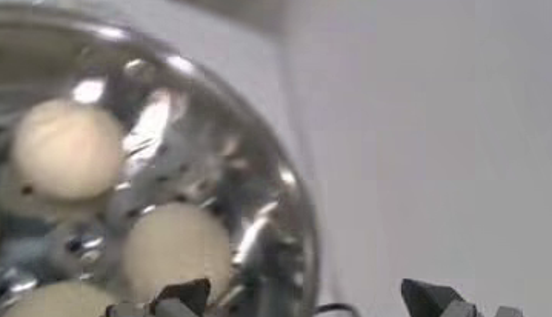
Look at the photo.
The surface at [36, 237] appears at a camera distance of 32.8 centimeters.
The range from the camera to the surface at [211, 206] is 41.3 centimeters.
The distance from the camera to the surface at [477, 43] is 52.2 centimeters.
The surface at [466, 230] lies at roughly 47.9 centimeters from the camera.
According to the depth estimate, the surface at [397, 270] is 54.3 centimeters from the camera.
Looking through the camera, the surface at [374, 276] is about 57.5 centimeters away.
